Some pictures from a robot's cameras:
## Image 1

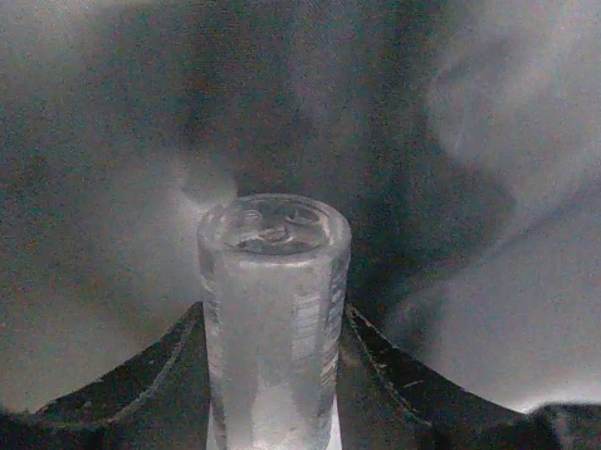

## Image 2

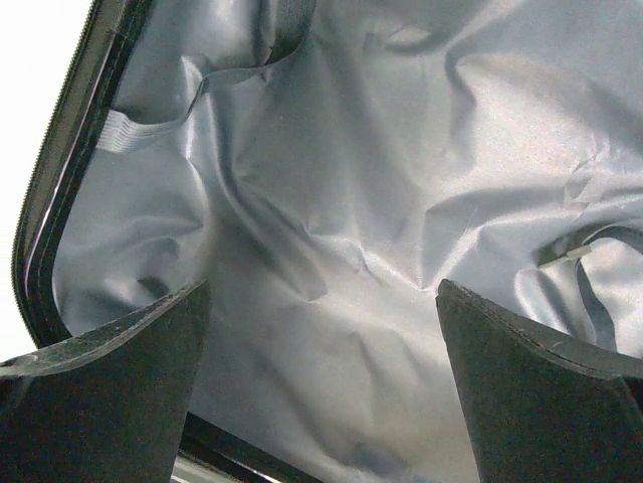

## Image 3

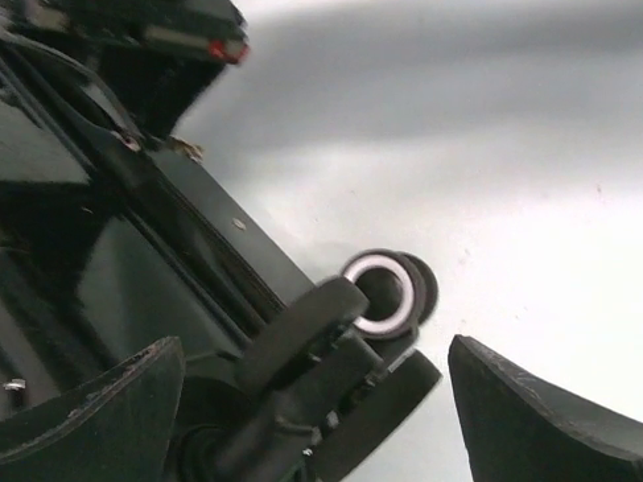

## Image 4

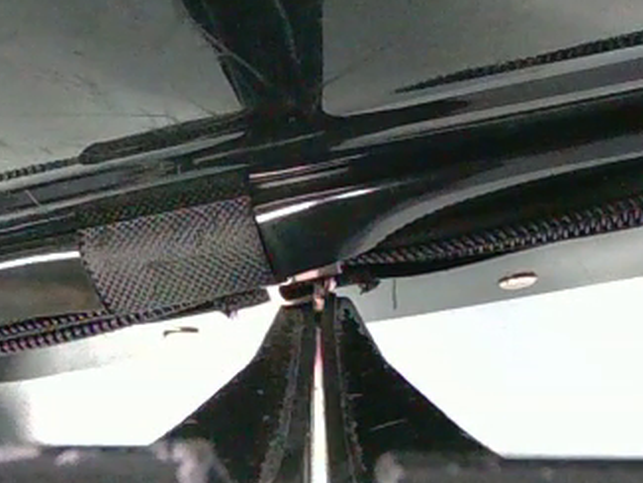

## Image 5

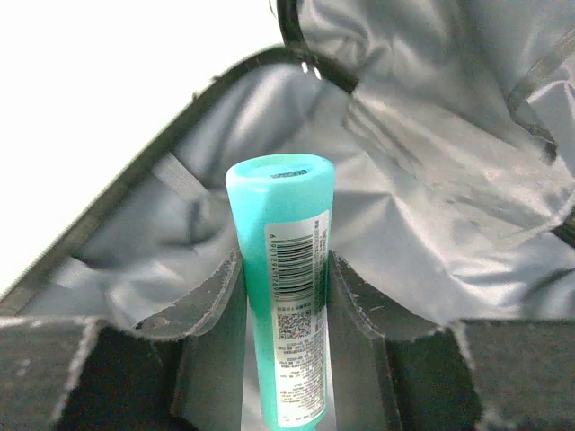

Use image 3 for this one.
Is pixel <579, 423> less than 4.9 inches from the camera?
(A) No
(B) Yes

B

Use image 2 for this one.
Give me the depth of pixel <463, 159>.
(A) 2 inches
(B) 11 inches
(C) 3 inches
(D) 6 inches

B

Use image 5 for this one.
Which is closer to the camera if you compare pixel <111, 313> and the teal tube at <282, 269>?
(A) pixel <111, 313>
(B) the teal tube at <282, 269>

B

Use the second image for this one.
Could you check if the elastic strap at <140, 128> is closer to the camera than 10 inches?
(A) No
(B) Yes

B

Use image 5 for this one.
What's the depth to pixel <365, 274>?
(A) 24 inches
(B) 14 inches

B

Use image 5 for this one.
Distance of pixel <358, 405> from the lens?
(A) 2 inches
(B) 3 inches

B

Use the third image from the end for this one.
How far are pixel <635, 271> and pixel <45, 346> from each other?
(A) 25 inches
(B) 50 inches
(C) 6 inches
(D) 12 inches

D

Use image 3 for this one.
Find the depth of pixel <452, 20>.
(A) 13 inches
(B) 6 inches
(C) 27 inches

A

